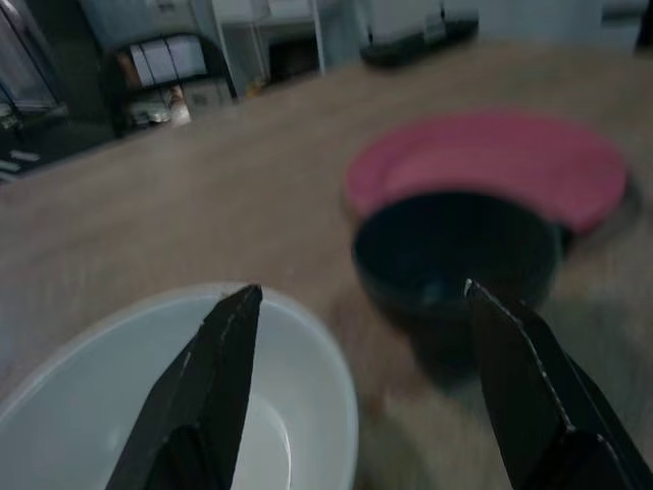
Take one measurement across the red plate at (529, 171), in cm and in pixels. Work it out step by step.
Physical span ≈ 21.2 cm
Edge pixels: (358, 159), (625, 178)
Span in pixels = sqrt((625 - 358)^2 + (178 - 159)^2) = 268 px
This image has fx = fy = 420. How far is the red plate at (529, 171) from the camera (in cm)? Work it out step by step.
Distance from the camera = focal length * physical span / span in pixels = 420 * 21.2 / 268 = 33.2 cm
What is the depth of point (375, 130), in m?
0.48
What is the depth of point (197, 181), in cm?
45.3
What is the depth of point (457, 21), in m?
0.70
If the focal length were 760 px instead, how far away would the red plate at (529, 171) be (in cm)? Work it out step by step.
Distance from the camera = focal length * physical span / span in pixels = 760 * 21.2 / 268 = 60.1 cm
